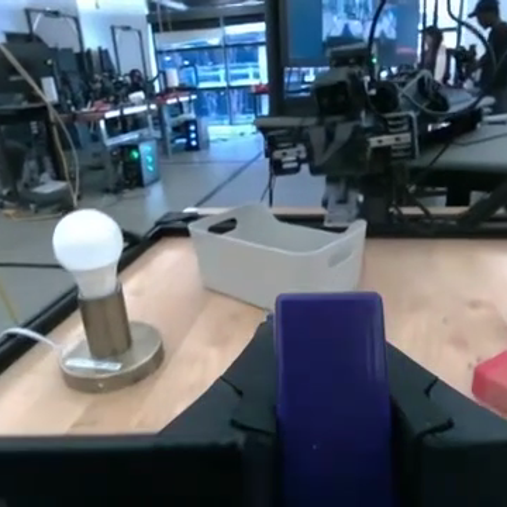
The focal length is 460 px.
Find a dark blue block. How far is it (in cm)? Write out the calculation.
Pixel: (328, 324)
Opposite edges: (278, 402), (389, 398)
Span in pixels = √((389 − 278)² + (402 − 398)²) = 111 px
Real span ≈ 1.7 cm
Depth = focal length × real span / span in pixels = 460 × 1.7 / 111 = 7.0 cm
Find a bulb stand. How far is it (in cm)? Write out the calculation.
Pixel: (116, 358)
Opposite edges: (63, 356), (151, 326)
Span in pixels = √((151 − 63)² + (356 − 326)²) = 93 px
Real span ≈ 8.7 cm
Depth = focal length × real span / span in pixels = 460 × 8.7 / 93 = 43.0 cm
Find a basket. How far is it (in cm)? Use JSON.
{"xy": [266, 258], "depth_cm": 50.4}
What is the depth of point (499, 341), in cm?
44.8
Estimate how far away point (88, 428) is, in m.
0.37
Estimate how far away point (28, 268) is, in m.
2.88
